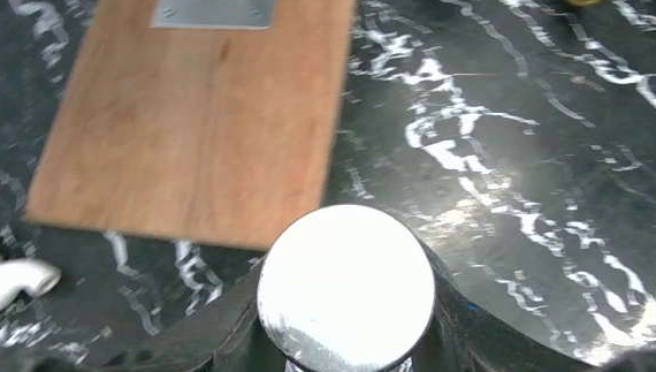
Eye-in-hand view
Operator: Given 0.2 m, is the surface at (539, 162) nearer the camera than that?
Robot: nope
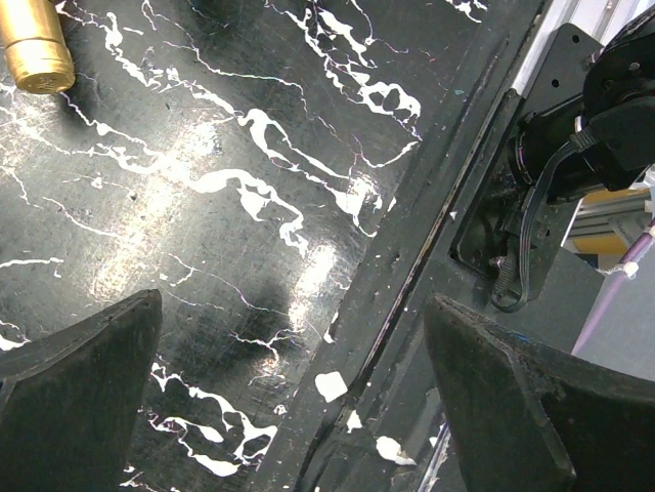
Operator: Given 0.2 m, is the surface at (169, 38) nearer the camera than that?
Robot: nope
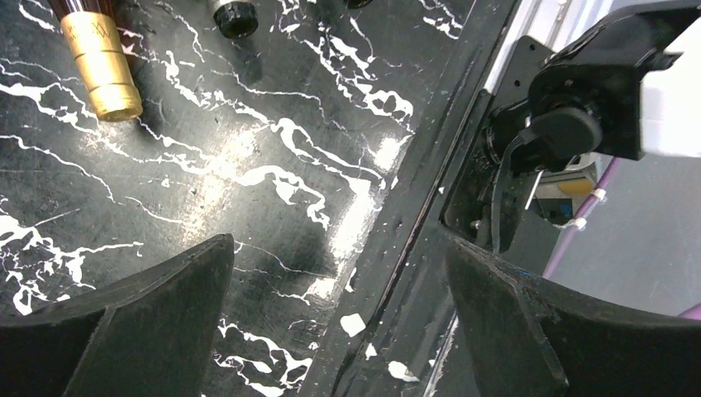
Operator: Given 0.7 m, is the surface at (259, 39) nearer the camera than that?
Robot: yep
